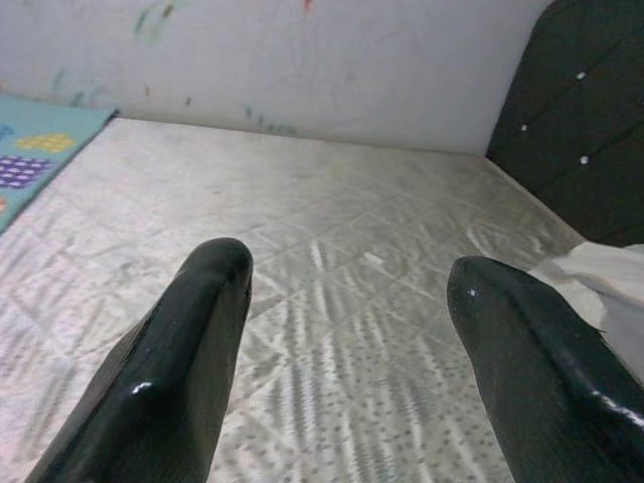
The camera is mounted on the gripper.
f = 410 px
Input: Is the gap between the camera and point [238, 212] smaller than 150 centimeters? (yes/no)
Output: Yes.
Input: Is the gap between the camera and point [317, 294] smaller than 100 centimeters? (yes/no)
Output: Yes.
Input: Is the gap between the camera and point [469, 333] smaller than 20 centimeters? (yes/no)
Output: Yes.
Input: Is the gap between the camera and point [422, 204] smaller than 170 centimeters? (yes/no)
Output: Yes.
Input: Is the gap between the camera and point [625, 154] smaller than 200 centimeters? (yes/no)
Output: Yes.
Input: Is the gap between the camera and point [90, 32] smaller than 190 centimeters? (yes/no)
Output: Yes.
